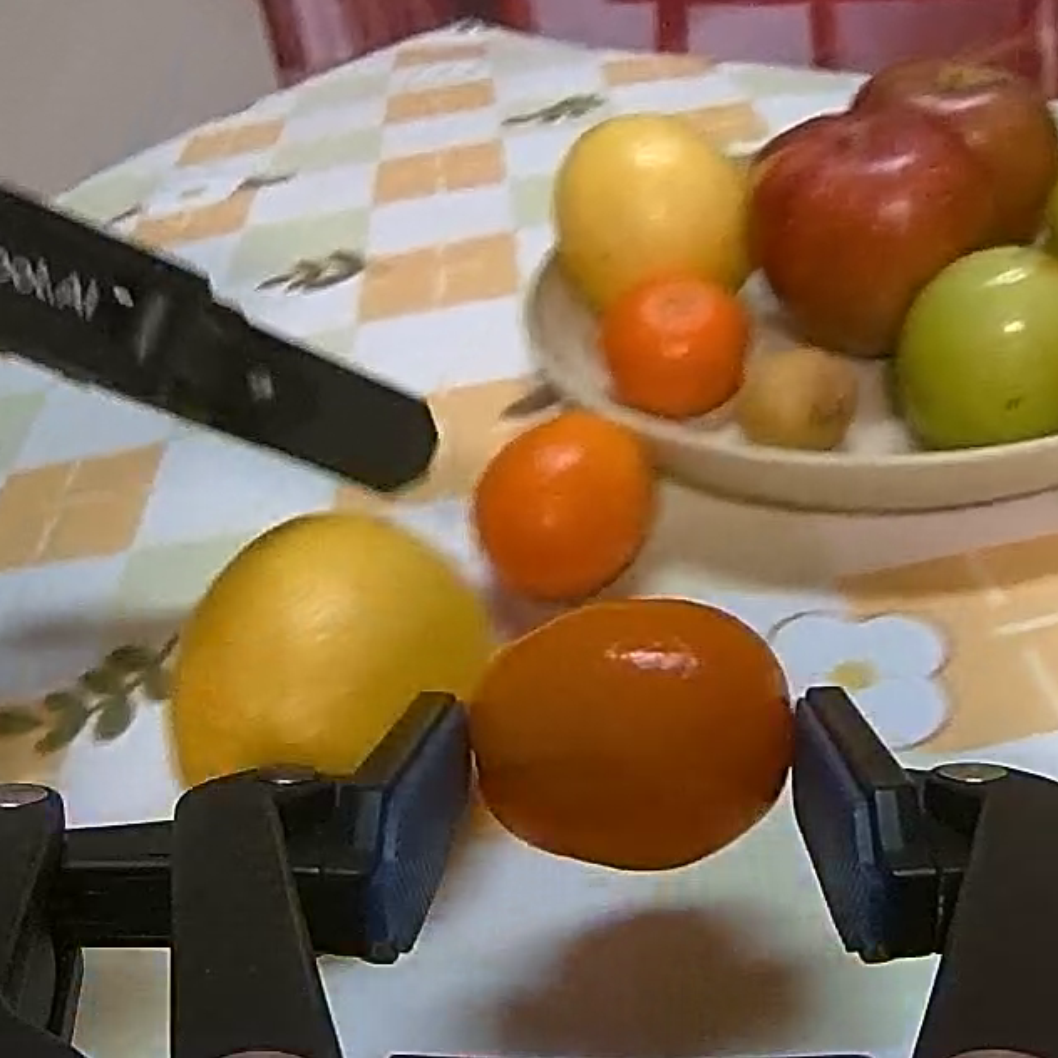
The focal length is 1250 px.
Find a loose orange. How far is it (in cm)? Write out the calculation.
Pixel: (564, 503)
Endpoints: (480, 552), (651, 466)
Size in the image = √((651 − 480)² + (552 − 466)²) = 191 px
Physical size ≈ 3.9 cm
Depth = focal length × physical size ÷ size in the image = 1250 × 3.9 ÷ 191 = 25.5 cm
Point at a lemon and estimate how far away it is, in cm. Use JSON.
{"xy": [330, 662], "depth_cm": 18.4}
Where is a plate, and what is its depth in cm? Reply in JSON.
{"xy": [891, 486], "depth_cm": 24.9}
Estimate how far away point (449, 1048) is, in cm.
17.3
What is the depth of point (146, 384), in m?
0.167
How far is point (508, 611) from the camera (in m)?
0.263
